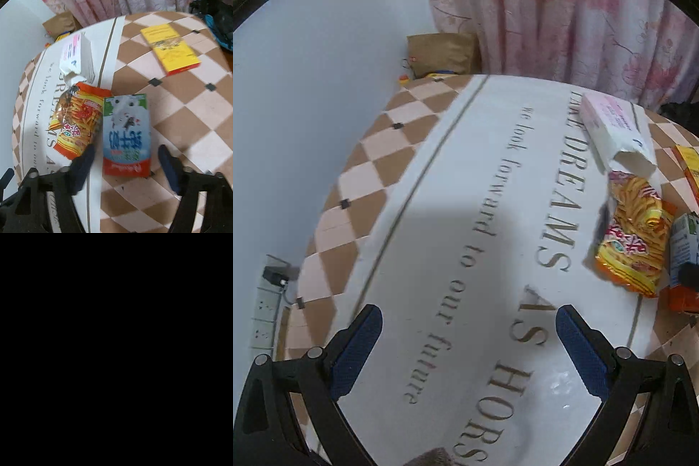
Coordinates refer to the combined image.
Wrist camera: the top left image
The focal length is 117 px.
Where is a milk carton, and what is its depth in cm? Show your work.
Location: (126, 133)
Edge pixels: (102, 136), (150, 135)
Span in pixels = sqrt((150 - 102)**2 + (136 - 135)**2) = 48 px
Actual span ~ 5.3 cm
Depth = focal length * actual span / span in pixels = 117 * 5.3 / 48 = 12.9 cm
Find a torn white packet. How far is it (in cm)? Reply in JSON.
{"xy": [76, 54], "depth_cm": 15.9}
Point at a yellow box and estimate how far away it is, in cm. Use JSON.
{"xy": [170, 49], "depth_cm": 14.5}
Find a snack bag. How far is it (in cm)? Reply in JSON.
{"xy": [76, 120], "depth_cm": 16.1}
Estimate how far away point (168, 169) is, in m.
0.084
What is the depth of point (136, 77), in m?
0.164
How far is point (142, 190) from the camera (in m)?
0.137
